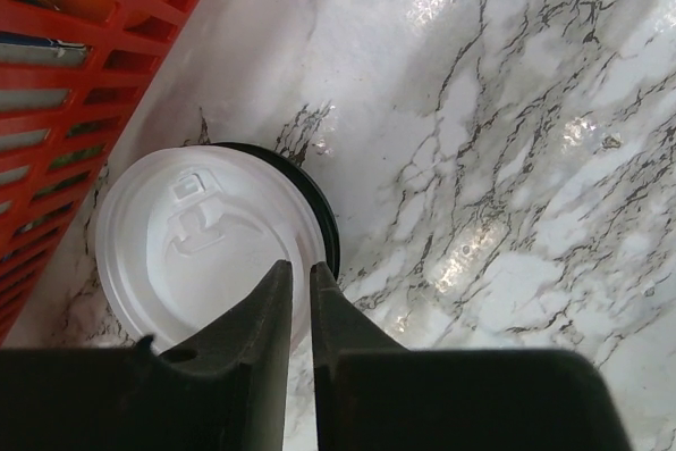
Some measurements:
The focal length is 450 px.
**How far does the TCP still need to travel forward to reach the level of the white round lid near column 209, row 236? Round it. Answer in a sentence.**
Along where the gripper points, the separation between its tips and the white round lid near column 209, row 236 is 0.02 meters.

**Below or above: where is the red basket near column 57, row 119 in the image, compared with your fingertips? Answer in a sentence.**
The red basket near column 57, row 119 appears above the fingertips in the image.

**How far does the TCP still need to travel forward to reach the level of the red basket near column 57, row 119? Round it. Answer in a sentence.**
Along where the gripper points, the separation between its tips and the red basket near column 57, row 119 is 0.03 meters.

